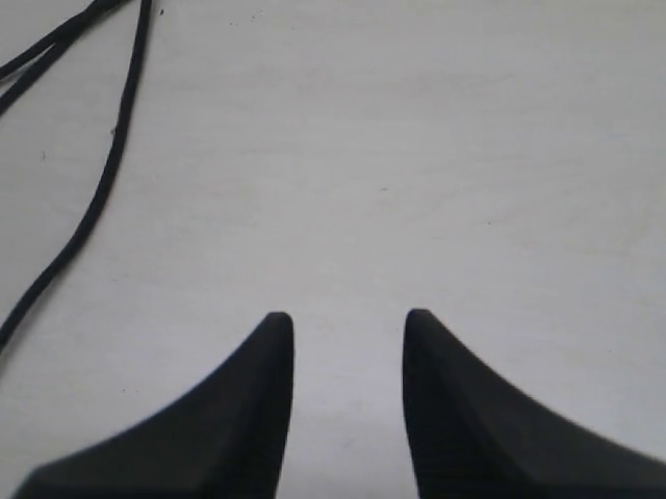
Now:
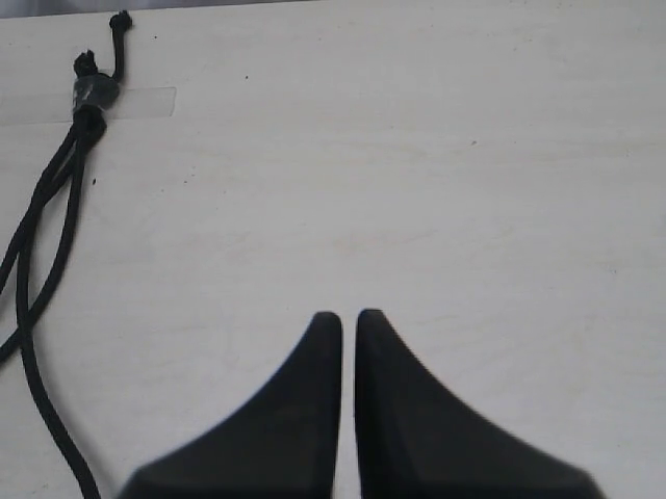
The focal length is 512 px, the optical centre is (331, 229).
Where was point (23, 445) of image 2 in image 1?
[101, 239]
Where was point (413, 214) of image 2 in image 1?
[489, 59]
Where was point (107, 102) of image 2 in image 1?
out of view
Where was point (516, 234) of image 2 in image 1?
[596, 84]
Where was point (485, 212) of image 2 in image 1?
[565, 61]
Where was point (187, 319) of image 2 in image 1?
[256, 143]
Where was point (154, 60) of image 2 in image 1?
out of view
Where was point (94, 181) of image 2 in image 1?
[162, 12]
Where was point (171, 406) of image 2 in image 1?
[240, 217]
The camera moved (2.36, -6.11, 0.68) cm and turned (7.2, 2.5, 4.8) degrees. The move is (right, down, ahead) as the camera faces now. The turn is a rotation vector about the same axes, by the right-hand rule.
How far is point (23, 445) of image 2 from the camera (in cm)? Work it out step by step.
In image 1: (101, 239)
Lens distortion: small
Without the rotation = (101, 239) rotated by (-7.2, -2.5, -4.8) degrees = (75, 326)
Parallax in y = 326 - 445 = -119 px
Pixels from centre = 326 - 229 = 97 px
Depth = (focal length · move down - pixels from centre · move ahead) / parallax = (512 · (-6.11) - 97 · 0.68) / (-119) = (-3128.32 - 65.96) / (-119) = -3194.28 / (-119) = 26.8 cm
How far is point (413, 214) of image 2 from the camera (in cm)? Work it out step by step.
In image 1: (489, 59)
Lens distortion: small
Without the rotation = (489, 59) rotated by (-7.2, -2.5, -4.8) degrees = (449, 118)
Parallax in y = 118 - 214 = -96 px
Pixels from centre = 118 - 229 = -111 px
Depth = (focal length · move down - pixels from centre · move ahead) / parallax = (512 · (-6.11) - (-111) · 0.68) / (-96) = (-3128.32 - (-75.48)) / (-96) = -3052.84 / (-96) = 31.8 cm
